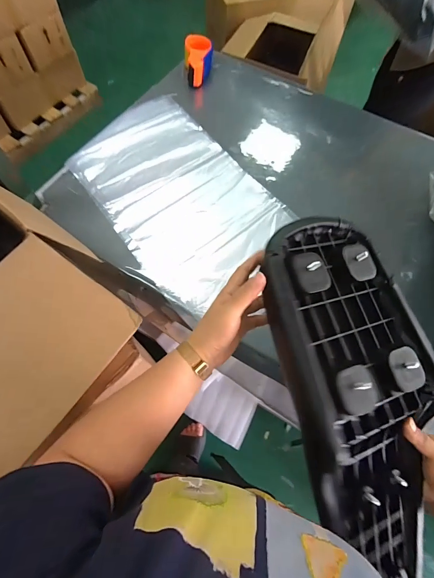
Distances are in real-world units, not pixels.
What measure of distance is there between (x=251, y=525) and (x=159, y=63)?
7.169 ft

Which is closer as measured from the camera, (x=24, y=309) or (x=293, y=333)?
(x=293, y=333)

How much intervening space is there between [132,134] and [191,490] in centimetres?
79.5

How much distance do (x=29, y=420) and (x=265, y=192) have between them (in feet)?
2.203

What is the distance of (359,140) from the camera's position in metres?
1.064

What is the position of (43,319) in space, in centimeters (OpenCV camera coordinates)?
(-28.8, 5.1, 50.3)

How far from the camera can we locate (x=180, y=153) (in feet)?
2.505

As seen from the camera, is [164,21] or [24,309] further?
[164,21]

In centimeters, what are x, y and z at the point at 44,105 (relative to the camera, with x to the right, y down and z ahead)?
(-85.5, -90.8, 149.8)

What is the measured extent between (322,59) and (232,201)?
3.282 feet

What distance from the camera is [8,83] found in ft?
4.311

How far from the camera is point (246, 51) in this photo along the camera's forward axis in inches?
52.34

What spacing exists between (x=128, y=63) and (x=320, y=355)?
2.027 m

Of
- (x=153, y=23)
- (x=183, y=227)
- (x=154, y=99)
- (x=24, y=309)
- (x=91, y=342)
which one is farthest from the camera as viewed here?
(x=153, y=23)

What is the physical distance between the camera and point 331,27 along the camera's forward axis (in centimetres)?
123.1

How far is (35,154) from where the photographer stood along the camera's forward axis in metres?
1.522

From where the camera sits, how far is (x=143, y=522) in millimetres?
214

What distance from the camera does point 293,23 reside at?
1365 millimetres

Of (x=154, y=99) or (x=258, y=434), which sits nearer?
(x=154, y=99)

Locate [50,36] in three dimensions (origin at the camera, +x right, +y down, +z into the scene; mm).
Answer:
(-740, -1122, 1345)

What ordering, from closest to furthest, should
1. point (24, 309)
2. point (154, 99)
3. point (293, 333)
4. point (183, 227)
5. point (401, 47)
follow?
point (293, 333) < point (24, 309) < point (183, 227) < point (154, 99) < point (401, 47)

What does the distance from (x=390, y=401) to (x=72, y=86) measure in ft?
6.344

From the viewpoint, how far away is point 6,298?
0.425 m
